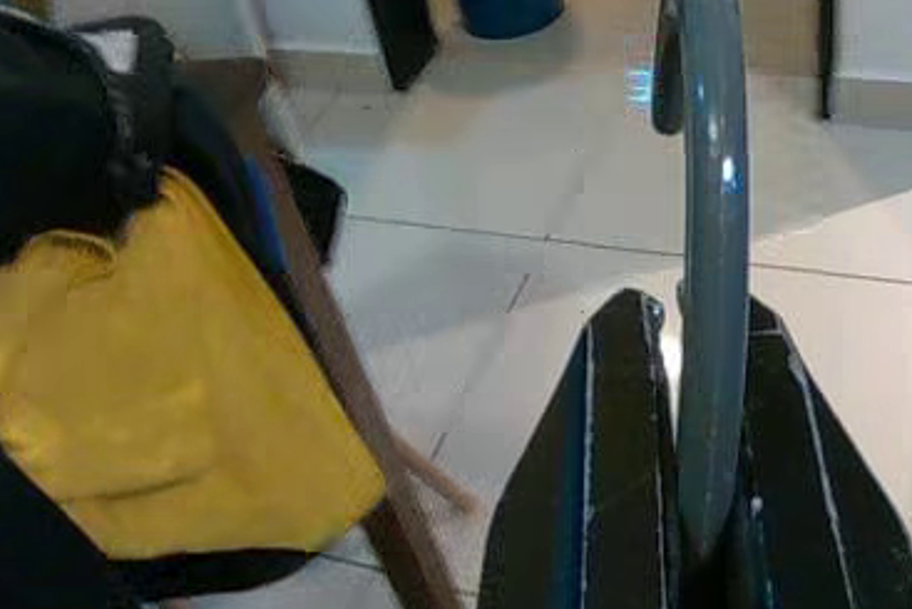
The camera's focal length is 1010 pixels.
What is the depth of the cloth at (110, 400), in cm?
44.7
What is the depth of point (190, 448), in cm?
43.9
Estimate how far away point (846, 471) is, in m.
0.076
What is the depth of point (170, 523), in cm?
43.5
